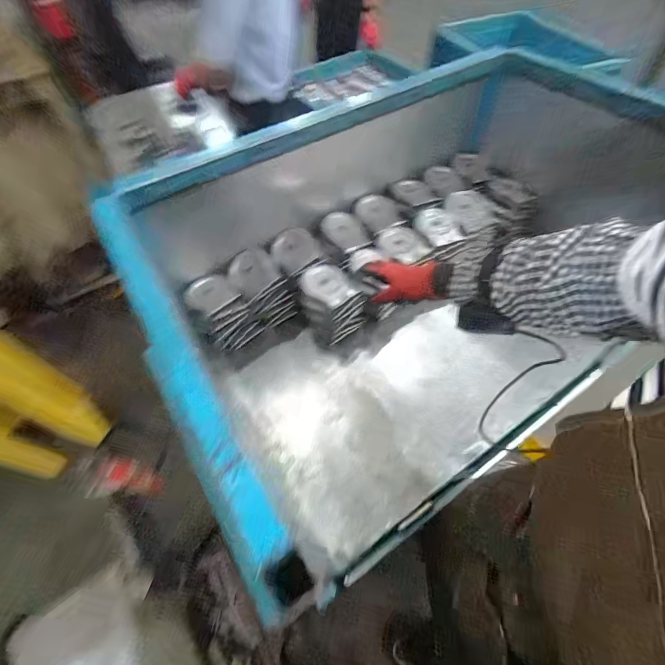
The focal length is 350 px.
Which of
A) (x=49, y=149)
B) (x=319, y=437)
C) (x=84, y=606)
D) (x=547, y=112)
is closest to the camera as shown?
(x=84, y=606)

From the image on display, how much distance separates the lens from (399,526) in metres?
0.62

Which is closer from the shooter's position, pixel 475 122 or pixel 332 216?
pixel 332 216

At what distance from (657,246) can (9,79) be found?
1.93 metres

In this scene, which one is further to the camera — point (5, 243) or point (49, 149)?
point (5, 243)

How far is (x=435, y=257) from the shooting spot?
2.661ft

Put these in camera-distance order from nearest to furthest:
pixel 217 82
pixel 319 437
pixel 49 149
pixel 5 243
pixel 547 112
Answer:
pixel 319 437
pixel 547 112
pixel 217 82
pixel 49 149
pixel 5 243

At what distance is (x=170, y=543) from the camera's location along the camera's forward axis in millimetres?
448

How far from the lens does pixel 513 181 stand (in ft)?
2.97

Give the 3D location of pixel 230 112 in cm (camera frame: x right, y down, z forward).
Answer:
(-40.4, -87.1, 136.4)

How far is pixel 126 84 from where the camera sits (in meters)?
2.04

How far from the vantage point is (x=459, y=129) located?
3.197ft

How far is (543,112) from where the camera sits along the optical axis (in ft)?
3.11

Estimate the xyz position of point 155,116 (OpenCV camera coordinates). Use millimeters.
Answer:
(-732, -894, 1426)

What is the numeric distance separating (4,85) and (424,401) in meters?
1.83

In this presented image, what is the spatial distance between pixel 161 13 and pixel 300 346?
248.4cm

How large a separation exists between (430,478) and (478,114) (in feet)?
3.04

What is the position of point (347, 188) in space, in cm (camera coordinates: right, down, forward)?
(5.0, -49.0, 117.3)

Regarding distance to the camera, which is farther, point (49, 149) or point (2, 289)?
point (2, 289)

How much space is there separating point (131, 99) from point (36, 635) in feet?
5.52

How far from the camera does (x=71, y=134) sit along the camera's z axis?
147.1cm

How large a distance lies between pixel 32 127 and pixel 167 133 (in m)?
0.52

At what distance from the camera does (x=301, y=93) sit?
166.5cm
